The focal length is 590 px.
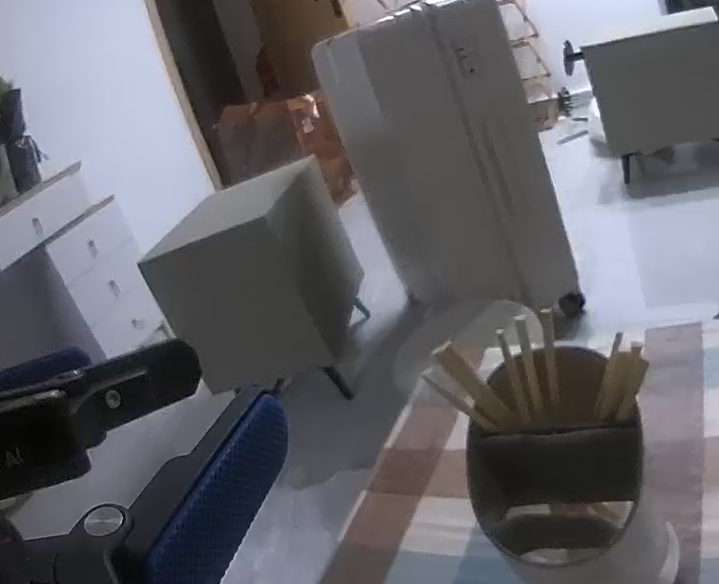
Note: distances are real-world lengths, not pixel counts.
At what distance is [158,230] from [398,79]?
1.812 meters

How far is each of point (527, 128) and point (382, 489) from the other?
0.775 m

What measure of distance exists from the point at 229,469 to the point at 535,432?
27.5 centimetres

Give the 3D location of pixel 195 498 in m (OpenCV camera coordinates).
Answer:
(-0.031, 0.036, 0.097)

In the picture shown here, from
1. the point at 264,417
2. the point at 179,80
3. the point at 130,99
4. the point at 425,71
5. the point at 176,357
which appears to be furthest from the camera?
the point at 179,80

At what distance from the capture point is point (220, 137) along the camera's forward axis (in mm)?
2842

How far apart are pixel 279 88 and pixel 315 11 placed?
740 mm

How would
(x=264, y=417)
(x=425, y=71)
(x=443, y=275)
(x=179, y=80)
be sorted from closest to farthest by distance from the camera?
1. (x=264, y=417)
2. (x=425, y=71)
3. (x=443, y=275)
4. (x=179, y=80)

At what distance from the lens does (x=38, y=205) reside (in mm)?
1672

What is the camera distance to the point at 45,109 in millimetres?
2034

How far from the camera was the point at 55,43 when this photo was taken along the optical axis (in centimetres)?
206.2

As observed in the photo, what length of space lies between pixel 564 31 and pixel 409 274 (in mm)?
1844

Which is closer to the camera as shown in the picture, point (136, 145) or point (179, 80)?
point (136, 145)

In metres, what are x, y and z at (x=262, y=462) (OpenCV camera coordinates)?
(-0.022, 0.035, 0.120)

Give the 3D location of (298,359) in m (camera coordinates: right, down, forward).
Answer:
(-0.140, 0.150, 1.316)

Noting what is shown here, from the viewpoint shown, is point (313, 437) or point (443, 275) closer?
point (443, 275)

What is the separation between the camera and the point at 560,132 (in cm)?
243.8

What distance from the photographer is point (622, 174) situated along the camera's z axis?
5.941 ft

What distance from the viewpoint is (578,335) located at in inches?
47.44

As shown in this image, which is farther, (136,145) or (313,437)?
(136,145)

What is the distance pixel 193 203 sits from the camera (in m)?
2.714

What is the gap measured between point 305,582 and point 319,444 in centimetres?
39.4

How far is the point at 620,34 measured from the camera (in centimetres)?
151.3
